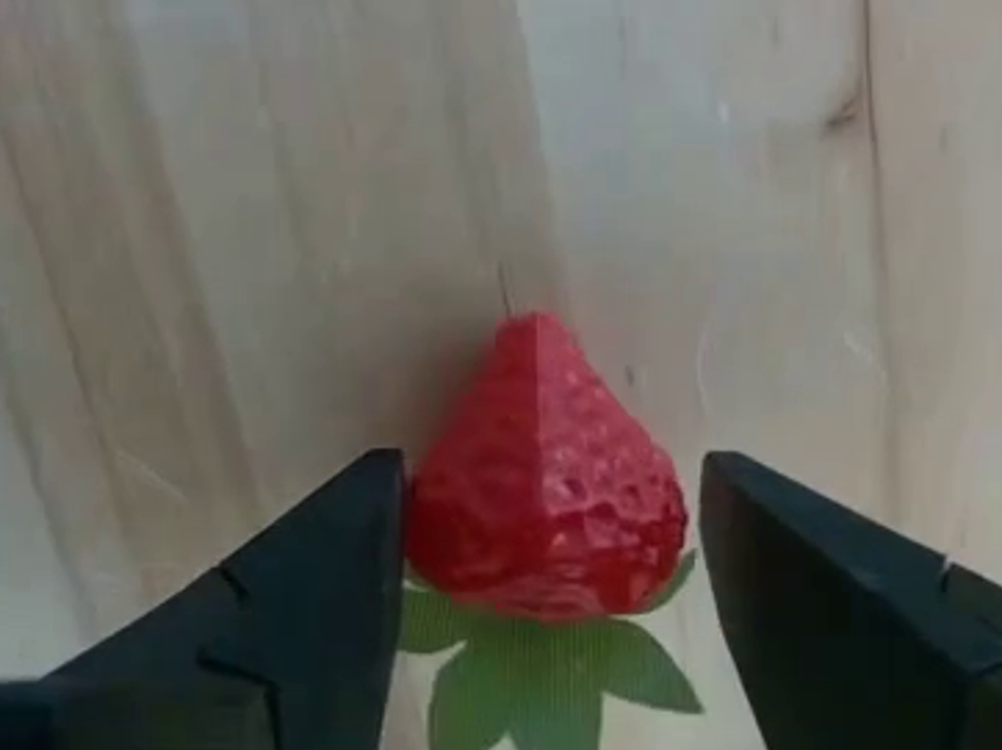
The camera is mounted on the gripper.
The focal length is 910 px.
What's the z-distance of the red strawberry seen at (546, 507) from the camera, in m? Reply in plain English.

The camera is separated from the red strawberry seen at (546, 507) by 0.097m.

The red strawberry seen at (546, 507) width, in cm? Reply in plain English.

To grasp the red strawberry seen at (546, 507), the gripper must open about 3.0cm.

